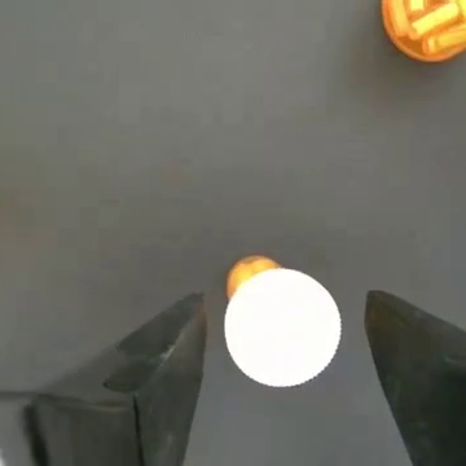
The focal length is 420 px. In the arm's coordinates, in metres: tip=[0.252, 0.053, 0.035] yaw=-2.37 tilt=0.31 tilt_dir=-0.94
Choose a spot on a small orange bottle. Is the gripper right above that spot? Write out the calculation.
Small orange bottle: pixel (282, 341)
Where the gripper would land: (285, 306)
Offset right in the picture ≈ -0.003 m
Offset up in the picture ≈ -0.003 m
Picture right, in the arm's axes = (cos(yaw), sin(yaw)) = (cos(-2.37), sin(-2.37)) = (-0.717, -0.697)
Picture up, in the arm's axes = (-sin(yaw), cos(yaw)) = (0.697, -0.717)
Move = offset right × picture right + offset up × picture up = -0.003 × (-0.717, -0.697) + (-0.003) × (0.697, -0.717) = (0.000, 0.004) m
Target = tip + move = (0.252, 0.053) + (0.000, 0.004) = (0.252, 0.057) m
Distance to move = √(0.000² + 0.004²) = 0.004 m
Lined up (within 0.02 m)? 0.004 < 0.02, so yes
